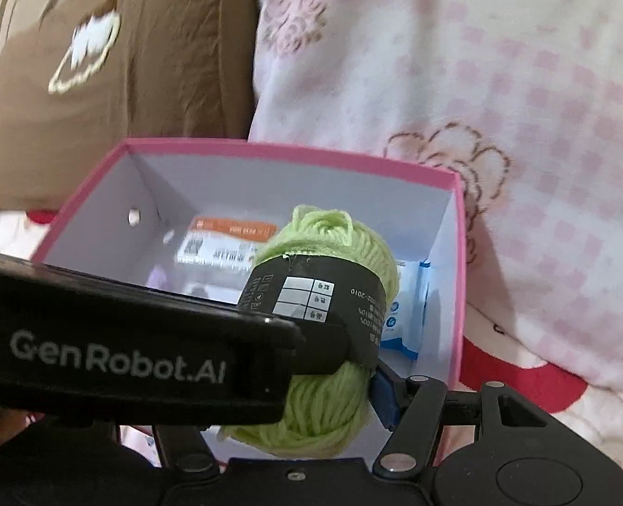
the brown pillow at pixel (112, 81) → the box at pixel (296, 153) length (m):
0.213
the brown pillow at pixel (112, 81) distance to camera (m):
0.269
Distance (the spot at (418, 143), the spot at (322, 252)) (m):
0.142
measured depth of the box at pixel (296, 153) (m):
0.235
the spot at (74, 62) depth value (m):
0.285
estimated depth of the spot at (322, 252) (m):
0.138
